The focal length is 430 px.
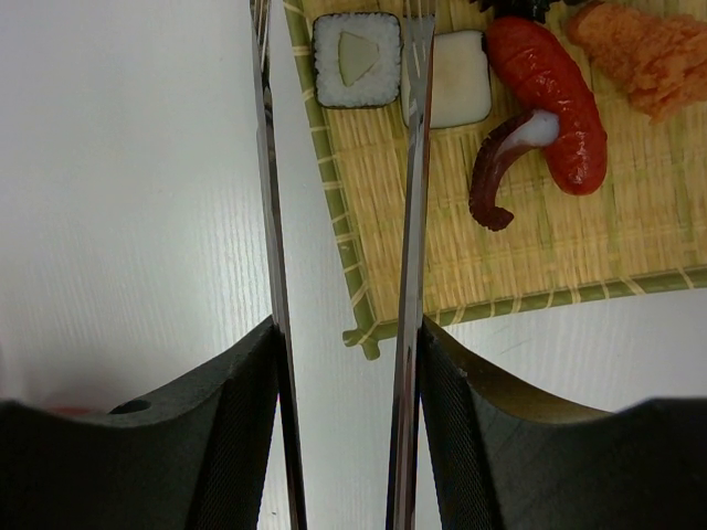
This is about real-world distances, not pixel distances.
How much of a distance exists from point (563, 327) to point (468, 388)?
20.4cm

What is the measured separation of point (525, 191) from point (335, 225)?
4.20 inches

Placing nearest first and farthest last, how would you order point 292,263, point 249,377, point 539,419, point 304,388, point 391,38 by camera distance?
point 539,419, point 249,377, point 391,38, point 292,263, point 304,388

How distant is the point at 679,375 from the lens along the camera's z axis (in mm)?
260

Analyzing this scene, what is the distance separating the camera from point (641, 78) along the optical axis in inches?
7.68

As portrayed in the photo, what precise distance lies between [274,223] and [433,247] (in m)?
0.095

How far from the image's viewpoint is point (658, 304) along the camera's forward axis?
250mm

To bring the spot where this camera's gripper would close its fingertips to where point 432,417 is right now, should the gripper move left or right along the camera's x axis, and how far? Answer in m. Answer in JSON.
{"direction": "right", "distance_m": 0.023}

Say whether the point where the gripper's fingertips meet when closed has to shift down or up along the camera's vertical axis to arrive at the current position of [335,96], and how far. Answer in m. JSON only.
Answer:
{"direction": "up", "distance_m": 0.101}

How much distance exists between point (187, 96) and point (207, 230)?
77mm

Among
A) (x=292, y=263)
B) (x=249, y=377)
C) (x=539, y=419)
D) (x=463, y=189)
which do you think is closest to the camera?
(x=539, y=419)

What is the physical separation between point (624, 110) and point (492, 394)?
208mm

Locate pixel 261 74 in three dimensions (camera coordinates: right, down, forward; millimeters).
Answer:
(-50, -105, 236)

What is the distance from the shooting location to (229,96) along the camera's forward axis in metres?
0.241

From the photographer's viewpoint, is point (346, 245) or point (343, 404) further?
point (343, 404)

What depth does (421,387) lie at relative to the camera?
132 mm

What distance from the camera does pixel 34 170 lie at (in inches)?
10.42

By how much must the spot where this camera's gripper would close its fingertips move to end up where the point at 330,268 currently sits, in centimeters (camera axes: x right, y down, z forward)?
(-1.1, -1.9, 11.3)

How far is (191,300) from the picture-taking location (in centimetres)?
27.7

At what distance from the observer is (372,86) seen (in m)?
0.203

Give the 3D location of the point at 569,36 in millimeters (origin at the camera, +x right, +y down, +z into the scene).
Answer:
(108, -113, 211)

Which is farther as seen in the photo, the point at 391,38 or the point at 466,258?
the point at 466,258

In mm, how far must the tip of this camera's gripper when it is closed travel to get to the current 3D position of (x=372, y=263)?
102

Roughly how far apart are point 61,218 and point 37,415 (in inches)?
11.16

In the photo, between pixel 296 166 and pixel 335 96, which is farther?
pixel 296 166

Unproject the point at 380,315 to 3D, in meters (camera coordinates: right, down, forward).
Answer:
(0.017, 0.028, 0.248)

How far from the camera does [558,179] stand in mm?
218
